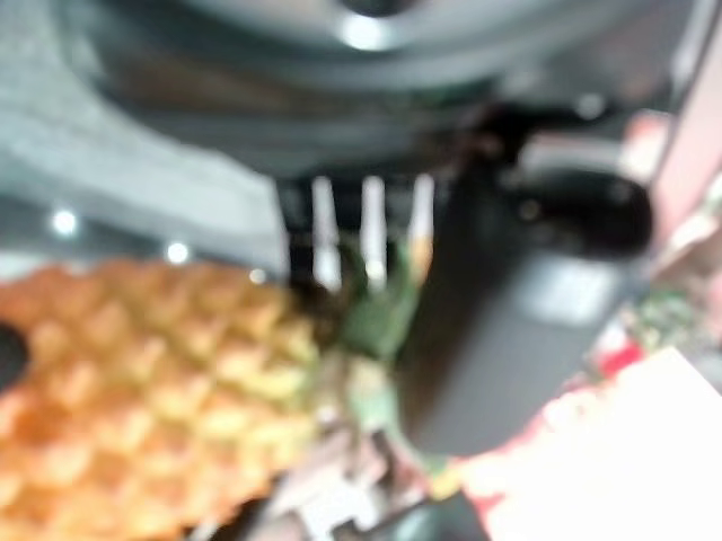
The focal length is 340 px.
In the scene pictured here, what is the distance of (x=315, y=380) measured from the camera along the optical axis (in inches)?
4.80

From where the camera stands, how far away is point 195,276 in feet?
0.35

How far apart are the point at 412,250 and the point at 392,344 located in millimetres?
40

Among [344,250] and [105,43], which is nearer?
[105,43]

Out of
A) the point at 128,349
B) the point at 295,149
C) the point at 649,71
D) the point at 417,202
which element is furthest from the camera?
the point at 417,202

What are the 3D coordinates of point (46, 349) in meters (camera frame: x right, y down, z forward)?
(-0.082, 0.016, 0.085)

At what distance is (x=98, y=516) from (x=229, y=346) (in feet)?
0.17

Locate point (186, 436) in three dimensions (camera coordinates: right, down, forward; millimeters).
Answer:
(-52, 41, 93)

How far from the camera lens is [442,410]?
70mm

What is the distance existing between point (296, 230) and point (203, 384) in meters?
0.06

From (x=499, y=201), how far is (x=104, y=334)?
10.3 centimetres

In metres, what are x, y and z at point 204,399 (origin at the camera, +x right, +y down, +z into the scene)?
(-0.048, 0.032, 0.096)

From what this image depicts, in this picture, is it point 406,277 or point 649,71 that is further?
point 406,277

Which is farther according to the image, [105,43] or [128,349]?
[128,349]

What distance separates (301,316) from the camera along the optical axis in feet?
0.41

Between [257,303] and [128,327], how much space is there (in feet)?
0.12

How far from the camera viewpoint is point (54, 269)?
0.332ft

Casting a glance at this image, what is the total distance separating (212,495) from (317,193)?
0.10 metres

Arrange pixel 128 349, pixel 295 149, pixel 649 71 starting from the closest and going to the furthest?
1. pixel 649 71
2. pixel 295 149
3. pixel 128 349

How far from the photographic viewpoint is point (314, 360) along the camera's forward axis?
0.12 metres

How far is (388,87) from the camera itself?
4.1 centimetres

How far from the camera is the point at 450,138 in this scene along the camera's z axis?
4.8cm

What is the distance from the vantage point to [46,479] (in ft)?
0.26
